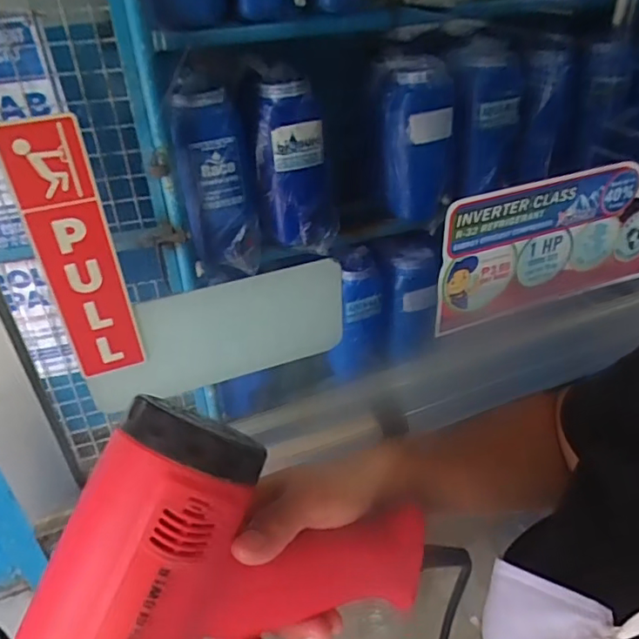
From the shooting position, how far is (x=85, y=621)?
0.222m

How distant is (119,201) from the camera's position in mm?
1221

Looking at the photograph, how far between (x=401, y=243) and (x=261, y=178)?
0.441 metres

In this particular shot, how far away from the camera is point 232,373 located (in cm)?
49.6

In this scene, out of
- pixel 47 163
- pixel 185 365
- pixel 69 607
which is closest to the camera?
pixel 69 607

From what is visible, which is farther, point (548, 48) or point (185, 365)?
point (548, 48)

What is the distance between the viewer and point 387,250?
5.058ft

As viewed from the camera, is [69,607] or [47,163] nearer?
[69,607]

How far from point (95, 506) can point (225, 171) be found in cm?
114.0

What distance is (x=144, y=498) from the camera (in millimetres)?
229

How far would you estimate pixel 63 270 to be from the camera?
0.388 m

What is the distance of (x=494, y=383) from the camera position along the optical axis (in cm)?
65.5

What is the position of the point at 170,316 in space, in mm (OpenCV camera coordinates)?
(-119, -2, 440)

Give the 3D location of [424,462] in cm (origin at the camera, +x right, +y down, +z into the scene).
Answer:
(7.1, 9.7, 37.5)

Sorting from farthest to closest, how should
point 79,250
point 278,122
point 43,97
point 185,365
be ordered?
point 278,122 → point 43,97 → point 185,365 → point 79,250

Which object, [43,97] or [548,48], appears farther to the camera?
[548,48]

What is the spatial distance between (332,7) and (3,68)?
0.720 m

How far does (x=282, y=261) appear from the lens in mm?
1491

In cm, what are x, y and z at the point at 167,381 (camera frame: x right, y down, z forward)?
(-13.1, 5.4, 47.3)

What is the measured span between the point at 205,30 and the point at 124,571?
3.872ft

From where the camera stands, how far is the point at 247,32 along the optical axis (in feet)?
3.949

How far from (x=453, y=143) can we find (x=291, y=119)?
0.551 meters

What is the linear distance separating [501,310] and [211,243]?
913mm
